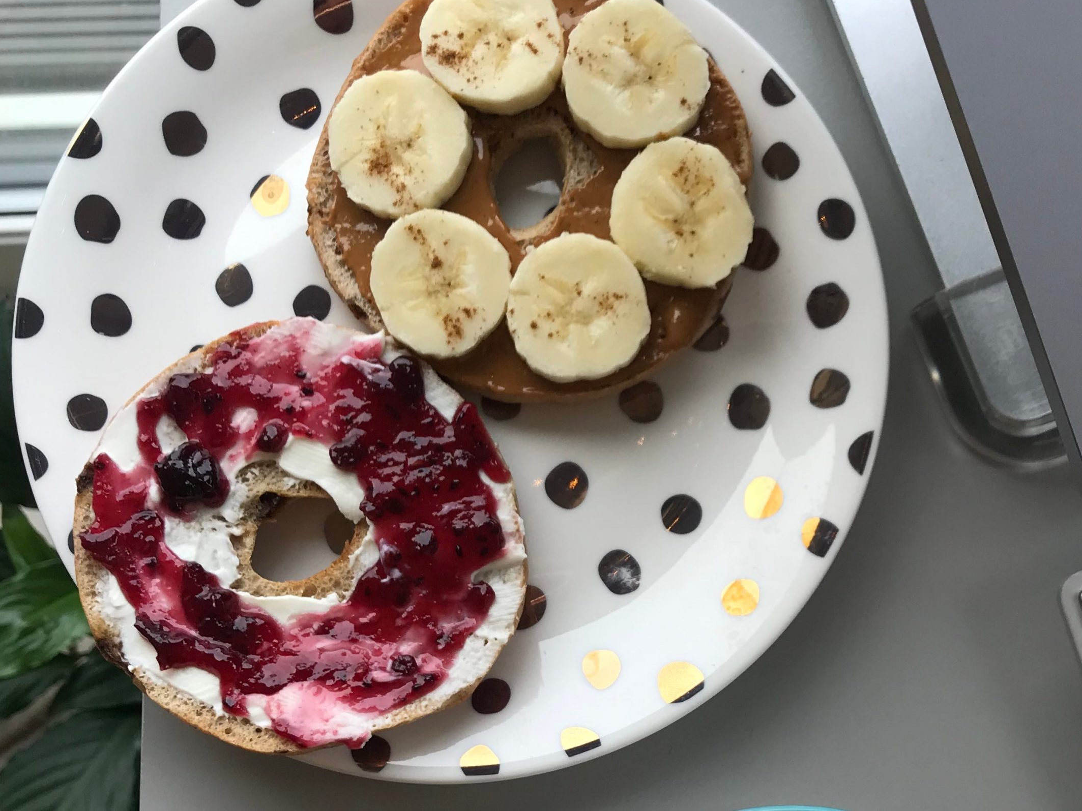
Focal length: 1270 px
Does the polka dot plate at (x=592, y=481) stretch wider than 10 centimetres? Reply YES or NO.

YES

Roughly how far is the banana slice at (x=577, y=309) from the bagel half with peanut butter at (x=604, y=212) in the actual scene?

2.5 centimetres

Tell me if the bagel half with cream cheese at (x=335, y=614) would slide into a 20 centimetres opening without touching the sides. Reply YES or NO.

YES

